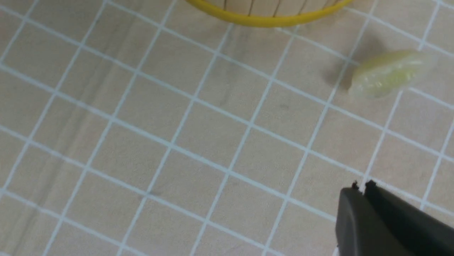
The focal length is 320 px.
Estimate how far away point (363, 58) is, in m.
0.26
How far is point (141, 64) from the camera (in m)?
0.26
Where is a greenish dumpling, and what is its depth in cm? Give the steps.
Position in the image: (386, 75)
Opposite edges: (384, 53), (398, 89)
Size in pixels = sqrt((398 - 384)^2 + (89 - 53)^2) = 39 px
True size ≈ 3.1 cm
Distance from the camera = focal length * true size / size in pixels = 320 * 3.1 / 39 = 25.4 cm
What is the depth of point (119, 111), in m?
0.25
